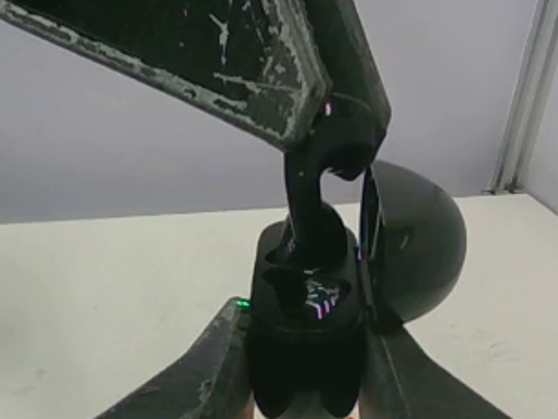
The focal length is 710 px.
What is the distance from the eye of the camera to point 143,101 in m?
0.755

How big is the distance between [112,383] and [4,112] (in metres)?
0.347

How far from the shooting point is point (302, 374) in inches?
4.80

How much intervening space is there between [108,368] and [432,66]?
1.747 feet

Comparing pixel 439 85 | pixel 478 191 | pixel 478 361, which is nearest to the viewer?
pixel 478 361

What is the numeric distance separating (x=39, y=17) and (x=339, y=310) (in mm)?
82

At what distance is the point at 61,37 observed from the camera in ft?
0.461

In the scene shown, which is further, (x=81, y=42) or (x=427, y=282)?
(x=81, y=42)

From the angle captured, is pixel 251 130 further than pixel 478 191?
No

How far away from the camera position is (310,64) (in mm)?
118

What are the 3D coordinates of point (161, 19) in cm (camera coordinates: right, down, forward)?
(-2.2, -3.5, 13.4)

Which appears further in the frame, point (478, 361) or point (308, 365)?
point (478, 361)

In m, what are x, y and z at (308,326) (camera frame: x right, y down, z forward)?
(0.005, 0.020, 0.121)

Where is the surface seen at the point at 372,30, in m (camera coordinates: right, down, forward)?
(0.105, -0.199, 0.795)

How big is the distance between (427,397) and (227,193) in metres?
0.751

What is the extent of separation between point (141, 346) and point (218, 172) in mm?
325

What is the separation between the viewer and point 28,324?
544 millimetres

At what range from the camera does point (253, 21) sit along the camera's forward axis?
0.123 meters

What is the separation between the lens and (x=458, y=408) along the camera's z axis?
0.285 ft

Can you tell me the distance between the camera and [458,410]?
0.086 metres

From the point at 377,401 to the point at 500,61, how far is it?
832mm

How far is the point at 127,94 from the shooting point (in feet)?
2.449

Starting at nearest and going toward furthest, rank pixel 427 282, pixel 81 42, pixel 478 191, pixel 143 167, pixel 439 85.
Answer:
1. pixel 427 282
2. pixel 81 42
3. pixel 143 167
4. pixel 439 85
5. pixel 478 191
